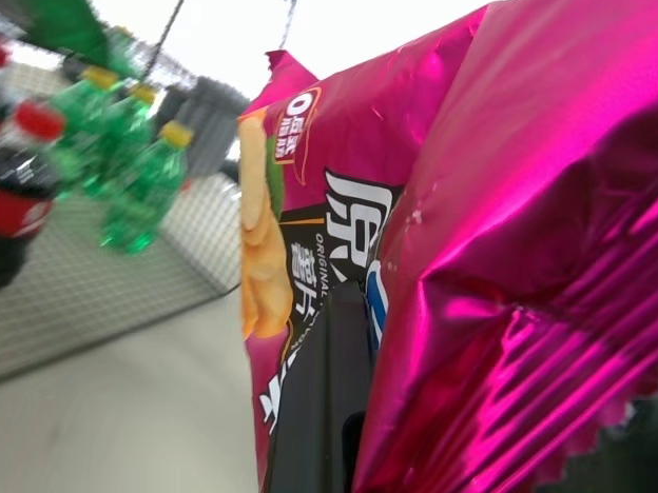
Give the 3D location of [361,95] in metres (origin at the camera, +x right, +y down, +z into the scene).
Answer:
(0.007, -0.034, 0.093)

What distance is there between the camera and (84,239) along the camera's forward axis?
1.439 feet

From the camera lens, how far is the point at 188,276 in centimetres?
50.7

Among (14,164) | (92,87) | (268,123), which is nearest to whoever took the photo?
(268,123)

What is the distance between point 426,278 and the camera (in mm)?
61

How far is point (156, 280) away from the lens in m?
0.467

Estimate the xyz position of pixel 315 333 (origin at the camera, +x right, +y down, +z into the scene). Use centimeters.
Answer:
(-0.2, 1.6, 7.8)

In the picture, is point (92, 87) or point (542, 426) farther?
point (92, 87)

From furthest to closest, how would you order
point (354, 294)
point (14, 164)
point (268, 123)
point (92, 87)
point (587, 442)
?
point (92, 87)
point (14, 164)
point (268, 123)
point (354, 294)
point (587, 442)

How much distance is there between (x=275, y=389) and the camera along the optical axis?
5.07 inches

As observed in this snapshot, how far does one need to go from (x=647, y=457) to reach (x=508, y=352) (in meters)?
0.019

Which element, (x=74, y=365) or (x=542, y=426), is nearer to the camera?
(x=542, y=426)

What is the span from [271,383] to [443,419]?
0.083m

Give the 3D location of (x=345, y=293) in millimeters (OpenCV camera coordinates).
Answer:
(3, 10, 86)

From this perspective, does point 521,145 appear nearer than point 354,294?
Yes

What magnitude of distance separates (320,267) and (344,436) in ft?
0.187

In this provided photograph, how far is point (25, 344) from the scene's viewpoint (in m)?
0.312

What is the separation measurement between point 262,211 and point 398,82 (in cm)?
6.9

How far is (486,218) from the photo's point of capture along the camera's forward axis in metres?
0.058

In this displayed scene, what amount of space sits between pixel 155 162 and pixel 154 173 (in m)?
0.011

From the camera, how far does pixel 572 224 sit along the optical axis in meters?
0.054

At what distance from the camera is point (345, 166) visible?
0.336 feet

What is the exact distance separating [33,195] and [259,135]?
25.7 centimetres
